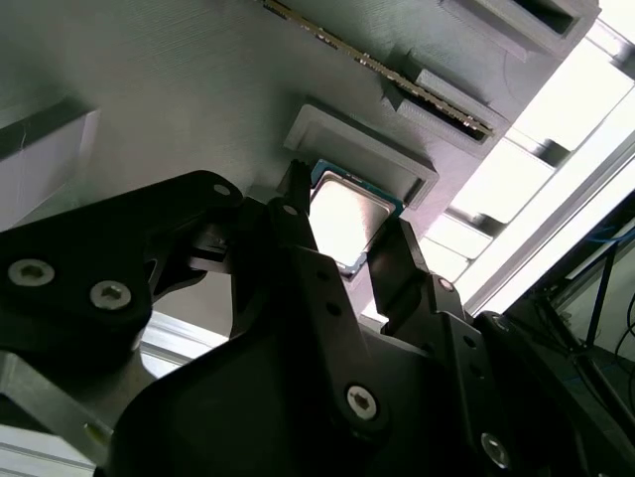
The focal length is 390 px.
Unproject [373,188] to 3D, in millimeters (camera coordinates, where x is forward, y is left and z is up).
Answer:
(147, -21, 18)

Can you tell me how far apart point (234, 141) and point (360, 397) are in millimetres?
115

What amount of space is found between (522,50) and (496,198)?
0.063 meters

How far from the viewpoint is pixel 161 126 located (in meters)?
0.152

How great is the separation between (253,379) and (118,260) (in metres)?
0.035

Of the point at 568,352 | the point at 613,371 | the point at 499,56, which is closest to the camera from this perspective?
the point at 499,56

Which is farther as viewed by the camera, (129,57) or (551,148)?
(551,148)

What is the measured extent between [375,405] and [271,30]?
0.121 m

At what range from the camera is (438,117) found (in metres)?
0.125

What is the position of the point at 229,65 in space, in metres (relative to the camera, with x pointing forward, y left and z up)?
(0.139, 0.031, 0.060)

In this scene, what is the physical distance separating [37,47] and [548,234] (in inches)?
8.80

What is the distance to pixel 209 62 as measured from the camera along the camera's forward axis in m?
0.138

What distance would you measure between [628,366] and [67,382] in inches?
68.23

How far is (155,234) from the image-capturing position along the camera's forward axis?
0.089 metres

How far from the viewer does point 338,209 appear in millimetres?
149

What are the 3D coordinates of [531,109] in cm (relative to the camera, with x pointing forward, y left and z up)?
(15.3, -8.4, 4.9)

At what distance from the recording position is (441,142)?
0.154 meters

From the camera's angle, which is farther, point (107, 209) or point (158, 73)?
point (158, 73)

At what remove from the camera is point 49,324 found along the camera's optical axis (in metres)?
0.063

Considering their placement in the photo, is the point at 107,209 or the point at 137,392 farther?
the point at 107,209

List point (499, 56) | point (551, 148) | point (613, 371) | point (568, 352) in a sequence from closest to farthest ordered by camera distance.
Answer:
point (499, 56) → point (551, 148) → point (568, 352) → point (613, 371)

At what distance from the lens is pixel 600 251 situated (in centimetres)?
91.1

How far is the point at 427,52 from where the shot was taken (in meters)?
0.136
